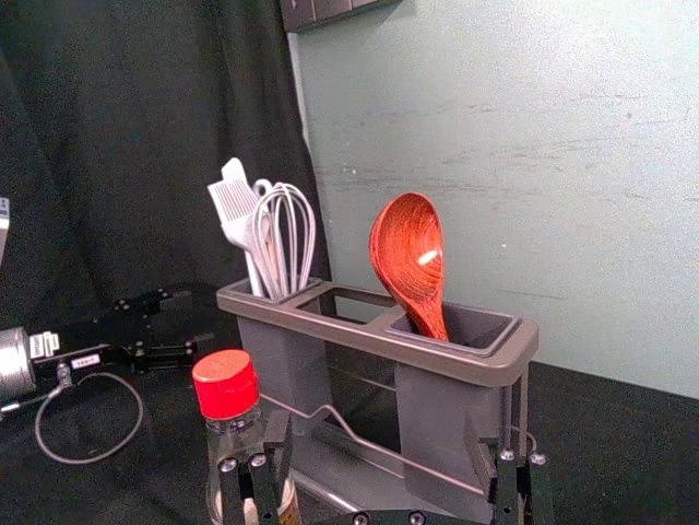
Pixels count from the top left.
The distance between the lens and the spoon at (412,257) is 26.9 centimetres.
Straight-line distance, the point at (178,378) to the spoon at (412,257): 40.0 centimetres.
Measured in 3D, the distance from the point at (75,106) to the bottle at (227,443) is 73.4 centimetres.
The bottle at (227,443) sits 21.4 centimetres from the camera.
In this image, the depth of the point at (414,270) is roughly 26.7 centimetres.
